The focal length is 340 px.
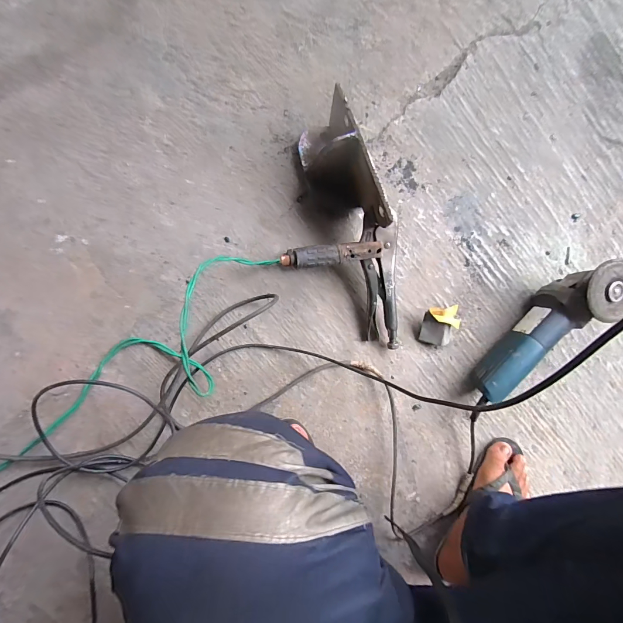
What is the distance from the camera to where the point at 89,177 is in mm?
472

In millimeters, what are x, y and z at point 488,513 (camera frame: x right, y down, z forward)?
(250, 285, 474)

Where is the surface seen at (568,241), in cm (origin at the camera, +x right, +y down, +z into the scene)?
(45.1, -12.3, 59.0)

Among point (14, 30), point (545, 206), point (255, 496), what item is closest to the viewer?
point (255, 496)

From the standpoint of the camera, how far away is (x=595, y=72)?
59.1cm

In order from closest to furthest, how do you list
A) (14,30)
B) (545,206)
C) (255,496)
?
(255,496)
(14,30)
(545,206)

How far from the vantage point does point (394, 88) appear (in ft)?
1.761

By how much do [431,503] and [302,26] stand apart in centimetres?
78.4

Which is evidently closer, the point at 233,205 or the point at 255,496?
the point at 255,496

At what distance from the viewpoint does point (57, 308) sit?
0.471 meters

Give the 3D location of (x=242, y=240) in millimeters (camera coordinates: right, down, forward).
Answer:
(-104, -107, 505)

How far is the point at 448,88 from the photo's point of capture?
55.1 cm

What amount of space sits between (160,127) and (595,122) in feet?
2.385

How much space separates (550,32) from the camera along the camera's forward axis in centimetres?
57.8

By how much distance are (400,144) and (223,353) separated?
1.417 feet

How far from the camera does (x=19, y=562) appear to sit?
455mm

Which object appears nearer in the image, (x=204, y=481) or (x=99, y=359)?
(x=204, y=481)

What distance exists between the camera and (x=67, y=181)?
467 mm

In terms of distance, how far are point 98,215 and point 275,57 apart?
351mm

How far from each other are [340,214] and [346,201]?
0.020 meters

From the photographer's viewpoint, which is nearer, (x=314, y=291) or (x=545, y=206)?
(x=314, y=291)

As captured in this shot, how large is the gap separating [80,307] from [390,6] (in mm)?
662

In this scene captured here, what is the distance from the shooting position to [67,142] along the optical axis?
0.466m
